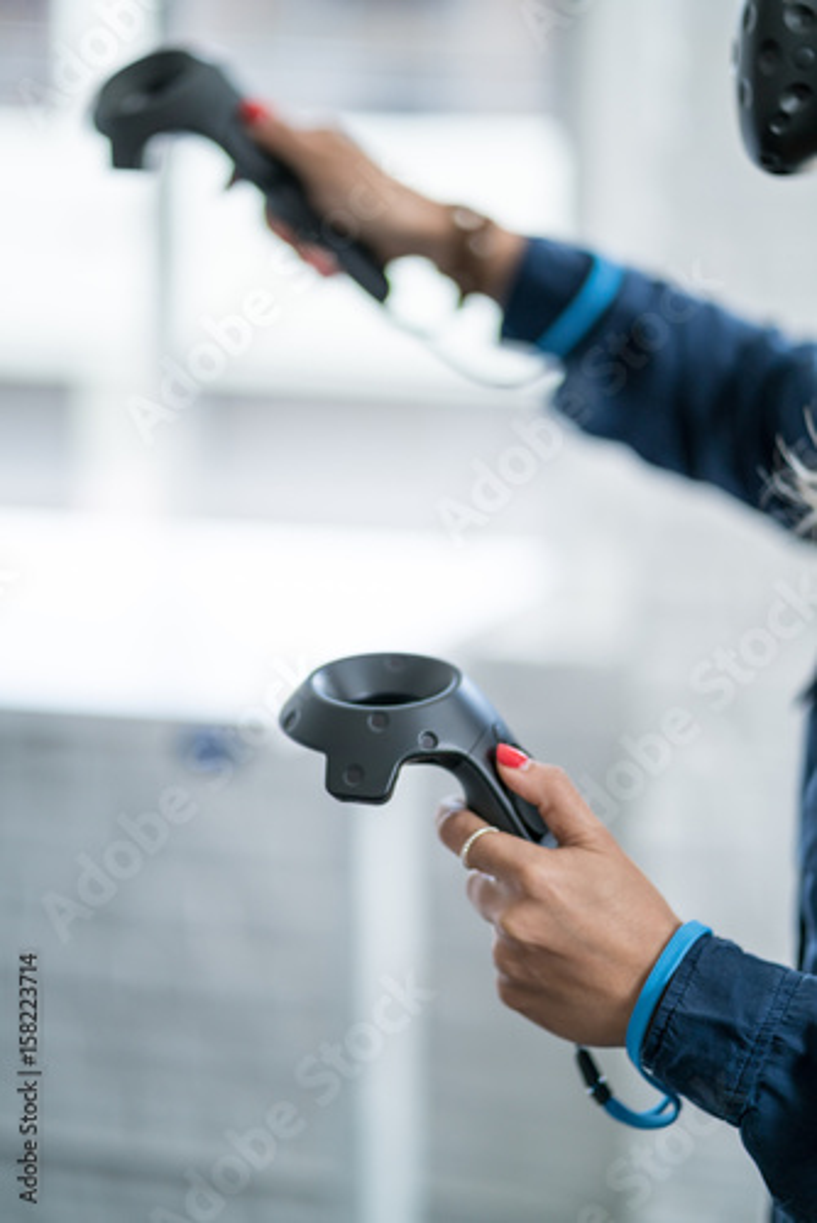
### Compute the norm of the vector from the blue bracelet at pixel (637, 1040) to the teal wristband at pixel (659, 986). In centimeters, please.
Close to 3 centimetres.

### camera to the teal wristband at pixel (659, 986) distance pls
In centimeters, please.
Around 95 centimetres.

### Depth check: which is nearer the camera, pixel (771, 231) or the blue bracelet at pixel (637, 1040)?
The blue bracelet at pixel (637, 1040) is closer to the camera.

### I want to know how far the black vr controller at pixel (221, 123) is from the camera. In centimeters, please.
Depth: 122 centimetres.

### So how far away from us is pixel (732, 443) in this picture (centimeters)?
It's about 135 centimetres away.

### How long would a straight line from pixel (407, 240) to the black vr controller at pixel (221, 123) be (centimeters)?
That's roughly 19 centimetres.

